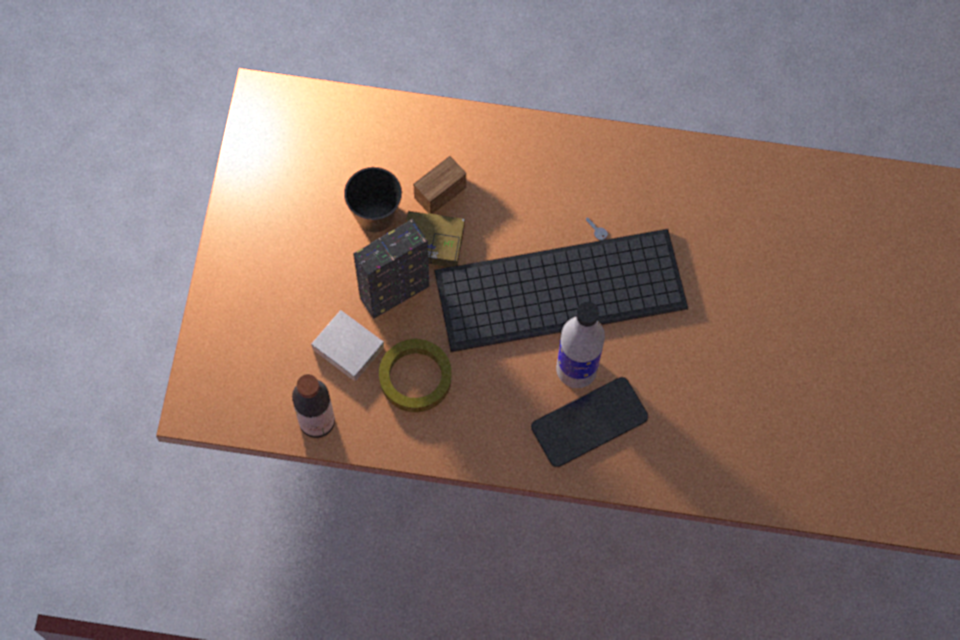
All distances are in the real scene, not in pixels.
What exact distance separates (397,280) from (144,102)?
127.3cm

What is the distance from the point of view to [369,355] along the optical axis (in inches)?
97.48

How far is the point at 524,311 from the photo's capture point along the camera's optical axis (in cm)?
251.1

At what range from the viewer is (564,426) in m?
2.46

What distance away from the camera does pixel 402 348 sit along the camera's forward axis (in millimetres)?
2481

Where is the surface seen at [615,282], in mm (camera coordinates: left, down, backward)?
(-201, -56, -2529)

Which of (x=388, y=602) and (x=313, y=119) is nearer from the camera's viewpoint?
(x=313, y=119)

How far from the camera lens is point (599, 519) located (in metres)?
3.21

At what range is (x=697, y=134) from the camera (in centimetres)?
263.7

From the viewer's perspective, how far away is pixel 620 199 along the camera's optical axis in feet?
8.52

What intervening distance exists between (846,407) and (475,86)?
133.1 centimetres

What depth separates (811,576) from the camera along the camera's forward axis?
3178 mm

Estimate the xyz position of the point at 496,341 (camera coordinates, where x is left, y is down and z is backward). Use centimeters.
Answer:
(-2.4, 3.1, -249.9)

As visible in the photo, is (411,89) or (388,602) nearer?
(388,602)

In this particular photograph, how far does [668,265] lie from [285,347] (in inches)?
22.82

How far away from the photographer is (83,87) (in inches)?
138.67

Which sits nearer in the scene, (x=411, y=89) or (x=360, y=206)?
(x=360, y=206)

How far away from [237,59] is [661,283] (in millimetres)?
1369

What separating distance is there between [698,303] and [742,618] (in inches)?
33.61

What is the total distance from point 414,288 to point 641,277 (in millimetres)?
337

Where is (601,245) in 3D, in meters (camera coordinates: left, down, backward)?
(-0.181, -0.111, -2.550)

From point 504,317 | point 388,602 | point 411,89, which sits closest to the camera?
point 504,317

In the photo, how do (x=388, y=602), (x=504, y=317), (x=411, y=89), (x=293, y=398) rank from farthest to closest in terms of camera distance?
(x=411, y=89), (x=388, y=602), (x=504, y=317), (x=293, y=398)
